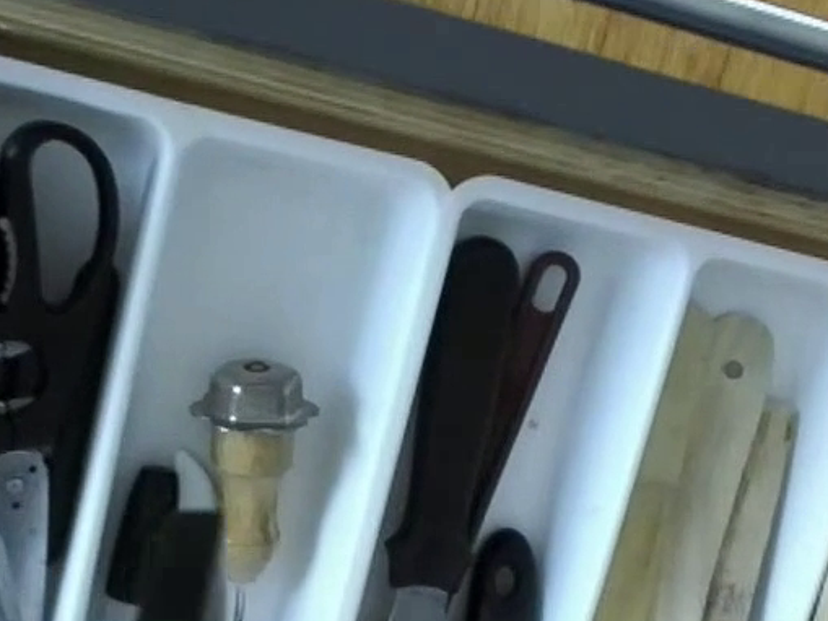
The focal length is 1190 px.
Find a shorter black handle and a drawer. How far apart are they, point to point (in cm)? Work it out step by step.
Shorter black handle: at (475, 308), depth ≈ 44.3 cm
Drawer: at (339, 134), depth ≈ 40.6 cm
Offset in the image plane ≈ 7.6 cm
Depth offset = 44.3 − 40.6 = 3.7 cm
Straight-line distance = √(offset in the image plane² + depth offset²) = √(7.6² + 3.7²) = 8.5 cm
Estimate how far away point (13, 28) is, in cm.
34.2
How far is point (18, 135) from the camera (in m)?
0.366
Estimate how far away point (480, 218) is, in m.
0.434
